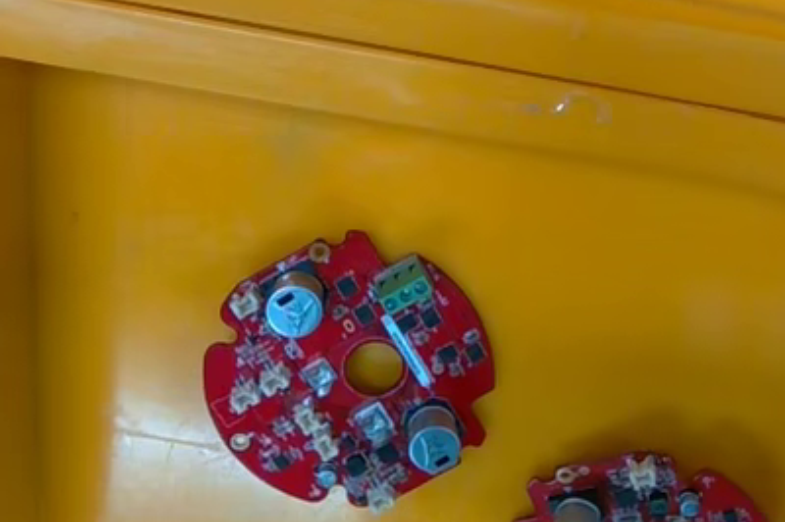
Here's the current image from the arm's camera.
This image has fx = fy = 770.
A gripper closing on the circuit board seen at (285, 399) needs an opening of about 92 mm.
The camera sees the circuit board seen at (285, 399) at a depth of 247 mm.
